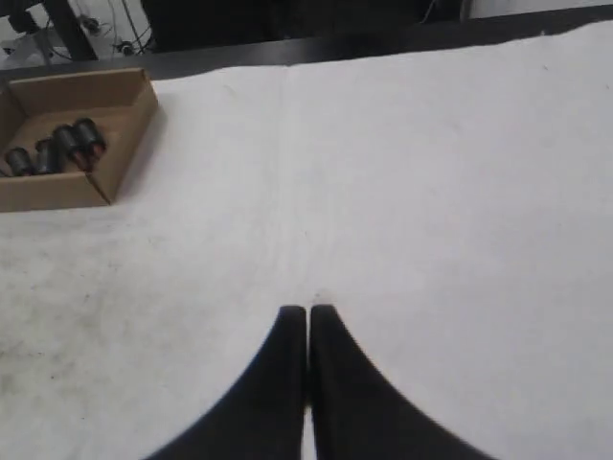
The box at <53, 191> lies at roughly 15.4 in from the camera.
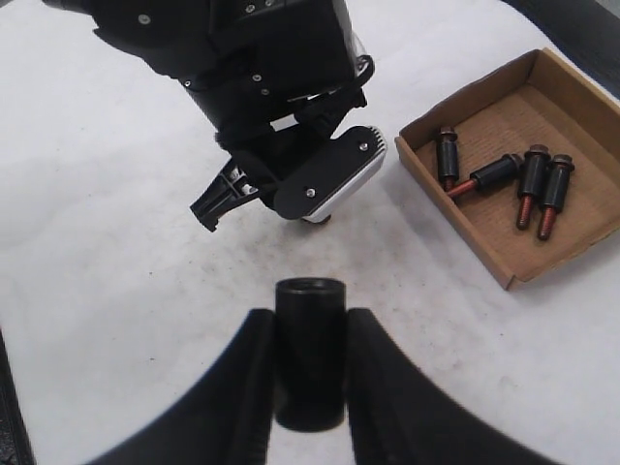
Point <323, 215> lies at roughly 11.8 in from the camera.
